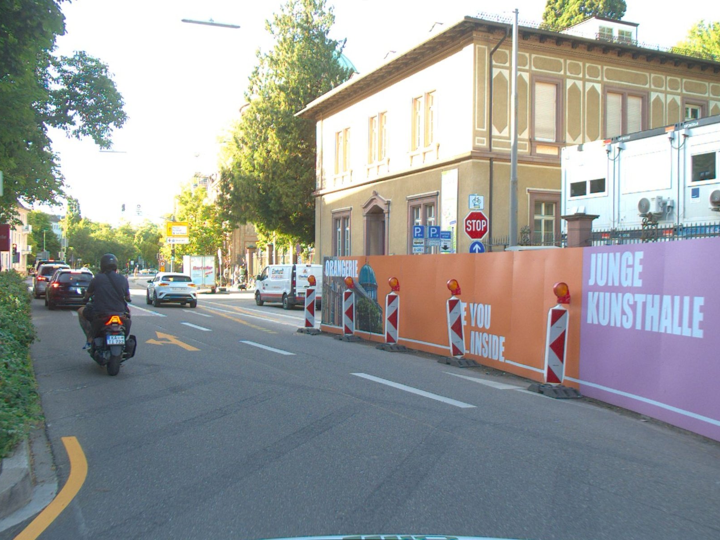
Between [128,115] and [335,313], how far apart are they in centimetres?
942

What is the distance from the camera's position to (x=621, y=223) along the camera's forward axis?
22417mm

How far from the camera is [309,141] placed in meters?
43.8

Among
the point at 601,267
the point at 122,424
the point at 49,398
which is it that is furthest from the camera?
the point at 601,267

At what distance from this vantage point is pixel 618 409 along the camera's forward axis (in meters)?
8.89

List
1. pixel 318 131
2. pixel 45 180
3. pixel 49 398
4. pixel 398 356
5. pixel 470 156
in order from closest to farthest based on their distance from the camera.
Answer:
pixel 49 398, pixel 398 356, pixel 470 156, pixel 45 180, pixel 318 131

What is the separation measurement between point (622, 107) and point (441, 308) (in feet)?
63.9

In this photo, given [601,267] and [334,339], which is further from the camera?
[334,339]

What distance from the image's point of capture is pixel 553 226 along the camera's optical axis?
94.6 feet

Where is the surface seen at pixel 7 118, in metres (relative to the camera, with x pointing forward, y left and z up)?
(17.67, 8.57, 3.52)

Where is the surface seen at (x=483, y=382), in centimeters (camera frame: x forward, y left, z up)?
(1095, -187, -161)

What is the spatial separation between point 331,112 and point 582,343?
104ft

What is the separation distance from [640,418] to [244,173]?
36.5 m

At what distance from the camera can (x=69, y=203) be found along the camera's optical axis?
130 feet

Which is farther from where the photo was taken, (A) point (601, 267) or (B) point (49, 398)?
(A) point (601, 267)

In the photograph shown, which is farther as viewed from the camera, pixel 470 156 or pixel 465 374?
pixel 470 156

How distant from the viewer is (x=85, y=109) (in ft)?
70.9

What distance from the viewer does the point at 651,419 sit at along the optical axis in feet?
27.3

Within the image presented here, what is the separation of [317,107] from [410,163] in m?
10.7

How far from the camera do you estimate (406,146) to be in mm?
31830

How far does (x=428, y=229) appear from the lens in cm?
2453

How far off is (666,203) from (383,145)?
53.3ft

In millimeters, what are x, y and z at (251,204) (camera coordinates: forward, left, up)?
(42051, 6285, 3635)
